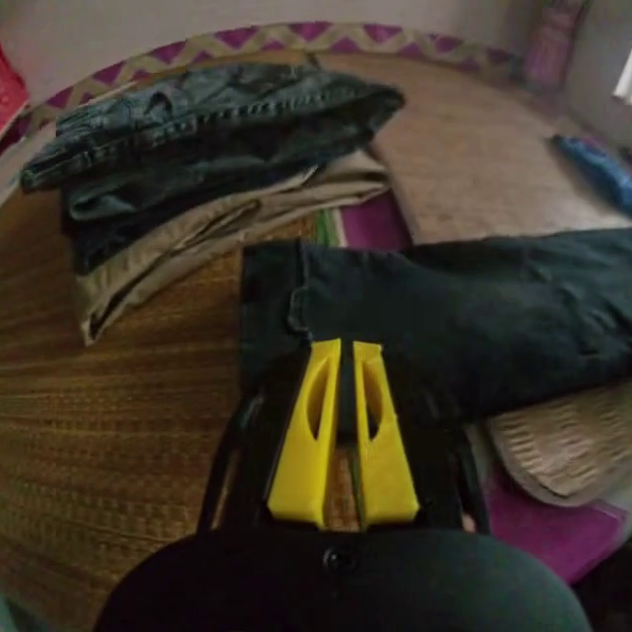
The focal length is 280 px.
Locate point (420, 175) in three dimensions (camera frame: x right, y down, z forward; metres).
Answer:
(0.189, -0.267, 0.480)

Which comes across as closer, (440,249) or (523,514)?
(523,514)

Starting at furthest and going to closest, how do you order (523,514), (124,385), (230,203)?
(230,203) → (124,385) → (523,514)

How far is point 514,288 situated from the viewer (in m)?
0.332

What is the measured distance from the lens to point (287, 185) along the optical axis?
0.378 meters

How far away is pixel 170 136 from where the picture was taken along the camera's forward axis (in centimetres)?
25.0

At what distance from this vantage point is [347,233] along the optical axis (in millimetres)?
403

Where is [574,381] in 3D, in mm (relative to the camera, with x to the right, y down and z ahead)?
(315, 75, 251)

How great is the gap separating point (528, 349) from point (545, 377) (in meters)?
0.039

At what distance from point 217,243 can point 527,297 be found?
417 mm

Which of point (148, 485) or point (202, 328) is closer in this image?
point (148, 485)

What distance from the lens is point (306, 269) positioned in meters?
0.287

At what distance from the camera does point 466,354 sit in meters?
0.278

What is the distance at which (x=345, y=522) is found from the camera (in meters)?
0.193

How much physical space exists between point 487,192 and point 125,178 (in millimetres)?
584

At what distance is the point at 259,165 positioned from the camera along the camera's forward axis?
0.331 metres

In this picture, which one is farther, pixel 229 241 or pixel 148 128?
pixel 229 241

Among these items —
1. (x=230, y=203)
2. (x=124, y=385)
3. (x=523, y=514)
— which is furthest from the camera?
(x=230, y=203)

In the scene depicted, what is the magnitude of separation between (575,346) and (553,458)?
0.533 ft

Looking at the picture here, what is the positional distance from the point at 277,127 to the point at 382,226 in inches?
8.06

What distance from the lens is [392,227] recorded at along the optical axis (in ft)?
1.344

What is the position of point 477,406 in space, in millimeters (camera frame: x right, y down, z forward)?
(161, 90, 248)

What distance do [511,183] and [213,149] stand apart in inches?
23.04
